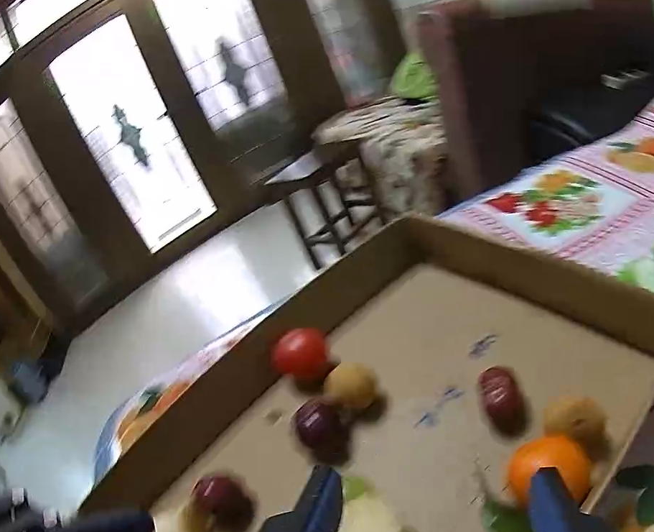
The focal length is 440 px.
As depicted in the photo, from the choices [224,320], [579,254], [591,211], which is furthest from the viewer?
[224,320]

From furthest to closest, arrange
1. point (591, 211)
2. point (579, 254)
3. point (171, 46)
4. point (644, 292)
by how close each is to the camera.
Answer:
point (171, 46)
point (591, 211)
point (579, 254)
point (644, 292)

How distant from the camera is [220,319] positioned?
7.209 ft

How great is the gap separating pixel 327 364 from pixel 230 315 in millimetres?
1990

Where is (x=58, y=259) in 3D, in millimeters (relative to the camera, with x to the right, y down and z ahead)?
(-1992, -160, 2833)

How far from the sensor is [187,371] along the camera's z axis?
0.342 meters

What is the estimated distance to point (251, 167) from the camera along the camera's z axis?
315.6 cm

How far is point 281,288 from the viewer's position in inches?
85.61

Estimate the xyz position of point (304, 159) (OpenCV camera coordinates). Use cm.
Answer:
(-11.5, -48.4, 197.8)

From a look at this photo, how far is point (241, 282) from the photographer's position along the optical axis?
95.09 inches

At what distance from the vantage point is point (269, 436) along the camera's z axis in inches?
9.65

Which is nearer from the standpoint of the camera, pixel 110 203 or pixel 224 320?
pixel 224 320

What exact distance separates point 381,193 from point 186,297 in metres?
1.328

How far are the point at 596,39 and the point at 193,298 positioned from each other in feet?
7.694

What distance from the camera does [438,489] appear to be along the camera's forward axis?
0.577 feet

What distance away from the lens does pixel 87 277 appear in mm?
2965

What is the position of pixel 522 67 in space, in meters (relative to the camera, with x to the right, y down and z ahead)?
(0.555, -0.654, 1.196)

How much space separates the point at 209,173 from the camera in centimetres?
304.5

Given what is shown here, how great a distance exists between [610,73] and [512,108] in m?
0.431

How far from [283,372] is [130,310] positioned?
9.685ft

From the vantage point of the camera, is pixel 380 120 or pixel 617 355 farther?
pixel 380 120

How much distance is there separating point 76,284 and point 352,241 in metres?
2.207

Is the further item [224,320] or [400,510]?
[224,320]
